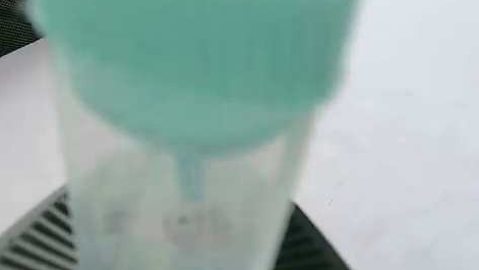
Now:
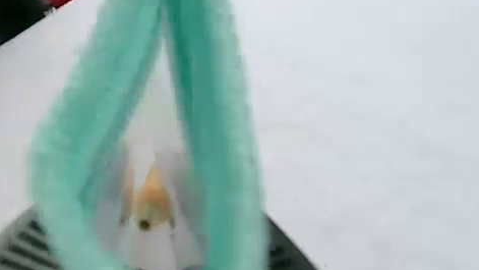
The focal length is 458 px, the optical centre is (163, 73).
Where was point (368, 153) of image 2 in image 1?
[410, 149]
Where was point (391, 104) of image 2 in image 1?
[436, 103]
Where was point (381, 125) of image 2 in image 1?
[425, 123]
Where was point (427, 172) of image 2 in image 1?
[472, 172]
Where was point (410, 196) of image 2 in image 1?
[453, 194]
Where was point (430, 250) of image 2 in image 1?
[472, 248]
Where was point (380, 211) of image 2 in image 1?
[420, 207]
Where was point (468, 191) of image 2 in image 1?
out of view
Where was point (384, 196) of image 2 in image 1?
[425, 192]
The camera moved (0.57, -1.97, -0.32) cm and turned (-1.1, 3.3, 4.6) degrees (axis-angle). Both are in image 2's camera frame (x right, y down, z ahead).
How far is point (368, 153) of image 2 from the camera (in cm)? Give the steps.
Same point in image 1: (410, 149)
Lens distortion: small
With the camera's turn undone = (410, 149) rotated by (1.1, -3.3, -4.6) degrees = (381, 120)
Parallax in y = 120 - 153 = -33 px
Pixels from centre = 120 - 73 = 47 px
Depth = (focal length * move down - pixels from centre * move ahead) / parallax = (458 * (-1.97) - 47 * (-0.32)) / (-33) = (-902.26 - (-15.04)) / (-33) = -887.22 / (-33) = 26.9 cm
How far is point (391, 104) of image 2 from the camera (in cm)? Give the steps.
Same point in image 1: (436, 103)
Lens distortion: small
With the camera's turn undone = (436, 103) rotated by (1.1, -3.3, -4.6) degrees = (402, 73)
Parallax in y = 73 - 104 = -31 px
Pixels from centre = 73 - 73 = 0 px
Depth = (focal length * move down - pixels from centre * move ahead) / parallax = (458 * (-1.97) - 0 * (-0.32)) / (-31) = (-902.26 - 0) / (-31) = -902.26 / (-31) = 29.1 cm
